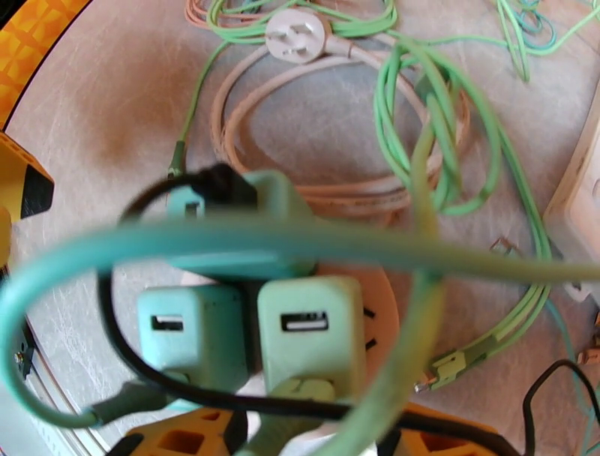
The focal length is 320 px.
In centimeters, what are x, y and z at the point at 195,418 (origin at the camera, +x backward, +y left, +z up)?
(-7.1, 3.1, -4.7)

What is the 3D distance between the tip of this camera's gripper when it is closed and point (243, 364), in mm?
36

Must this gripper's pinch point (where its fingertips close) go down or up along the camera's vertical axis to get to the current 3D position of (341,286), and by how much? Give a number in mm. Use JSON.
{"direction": "up", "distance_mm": 38}

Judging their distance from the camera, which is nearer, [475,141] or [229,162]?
[475,141]

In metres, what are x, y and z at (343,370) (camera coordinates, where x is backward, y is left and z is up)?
(-0.077, -0.009, -0.032)

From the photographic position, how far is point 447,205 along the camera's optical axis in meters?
0.145

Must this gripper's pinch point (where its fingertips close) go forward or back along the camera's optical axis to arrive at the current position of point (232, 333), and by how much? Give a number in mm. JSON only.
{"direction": "forward", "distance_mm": 17}

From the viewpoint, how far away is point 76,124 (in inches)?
8.31

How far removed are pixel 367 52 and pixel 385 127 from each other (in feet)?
0.200

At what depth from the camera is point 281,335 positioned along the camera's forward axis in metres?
0.081

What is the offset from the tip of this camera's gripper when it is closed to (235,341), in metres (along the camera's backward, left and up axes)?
(-0.019, 0.029, 0.014)

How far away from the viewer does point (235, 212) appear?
2.90 inches

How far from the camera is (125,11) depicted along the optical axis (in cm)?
22.7

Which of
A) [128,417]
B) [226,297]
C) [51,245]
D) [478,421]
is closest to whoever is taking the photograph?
[226,297]

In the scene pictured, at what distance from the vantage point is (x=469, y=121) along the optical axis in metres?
0.146

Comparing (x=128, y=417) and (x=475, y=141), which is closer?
(x=475, y=141)

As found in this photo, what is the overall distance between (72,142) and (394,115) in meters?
0.267

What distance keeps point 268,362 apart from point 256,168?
0.375ft

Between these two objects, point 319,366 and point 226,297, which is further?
point 226,297

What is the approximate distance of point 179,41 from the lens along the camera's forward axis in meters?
0.195

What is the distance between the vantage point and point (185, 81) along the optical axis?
186 millimetres

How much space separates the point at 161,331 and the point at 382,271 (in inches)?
3.70

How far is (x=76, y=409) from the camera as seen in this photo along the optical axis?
0.179m

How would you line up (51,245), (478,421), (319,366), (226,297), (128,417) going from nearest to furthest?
(319,366) < (226,297) < (478,421) < (128,417) < (51,245)

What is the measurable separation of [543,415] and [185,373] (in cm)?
18.6

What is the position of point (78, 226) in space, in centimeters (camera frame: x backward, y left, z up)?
(-19.3, 17.9, 1.5)

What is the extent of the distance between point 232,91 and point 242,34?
0.132 feet
